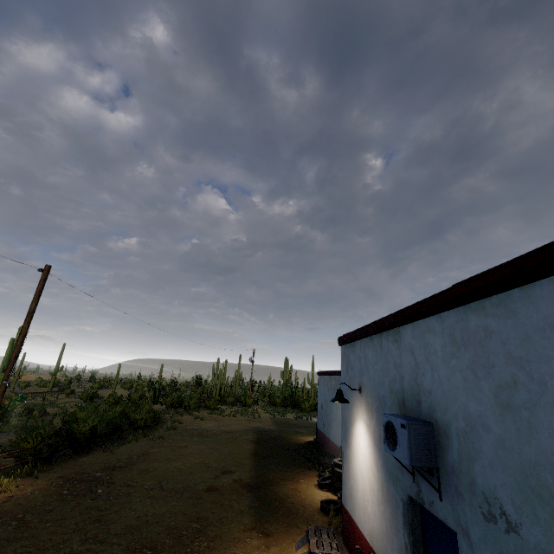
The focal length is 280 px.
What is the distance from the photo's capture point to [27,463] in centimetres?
1059

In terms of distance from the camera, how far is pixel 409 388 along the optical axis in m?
4.57

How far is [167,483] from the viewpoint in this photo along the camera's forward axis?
31.4ft

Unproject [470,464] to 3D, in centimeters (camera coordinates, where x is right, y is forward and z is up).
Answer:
(222, 317, -215)

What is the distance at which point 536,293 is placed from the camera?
8.49 ft

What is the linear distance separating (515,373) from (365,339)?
157 inches

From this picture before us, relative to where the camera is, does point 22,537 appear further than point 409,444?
Yes

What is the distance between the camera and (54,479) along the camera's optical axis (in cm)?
986

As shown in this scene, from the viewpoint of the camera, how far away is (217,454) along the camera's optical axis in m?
13.5

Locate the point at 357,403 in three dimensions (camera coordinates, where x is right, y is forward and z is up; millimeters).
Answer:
(1982, 6855, -3139)

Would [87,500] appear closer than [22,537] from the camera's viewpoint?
No

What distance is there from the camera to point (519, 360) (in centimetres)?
269

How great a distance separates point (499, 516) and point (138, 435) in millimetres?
19702

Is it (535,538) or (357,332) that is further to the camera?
(357,332)

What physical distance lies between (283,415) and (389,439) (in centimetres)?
3129

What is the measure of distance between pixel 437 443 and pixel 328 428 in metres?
12.8

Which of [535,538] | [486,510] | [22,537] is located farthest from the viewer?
[22,537]

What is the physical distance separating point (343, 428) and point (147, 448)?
38.1ft

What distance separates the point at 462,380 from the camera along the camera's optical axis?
341 cm

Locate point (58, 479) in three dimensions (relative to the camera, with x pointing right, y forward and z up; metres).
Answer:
(-7.79, 9.88, -7.21)

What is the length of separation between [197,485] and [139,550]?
390 cm

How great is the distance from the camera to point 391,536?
4711mm

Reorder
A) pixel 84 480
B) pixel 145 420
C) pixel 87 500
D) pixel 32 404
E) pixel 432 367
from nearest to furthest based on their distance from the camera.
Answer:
pixel 432 367
pixel 87 500
pixel 84 480
pixel 145 420
pixel 32 404
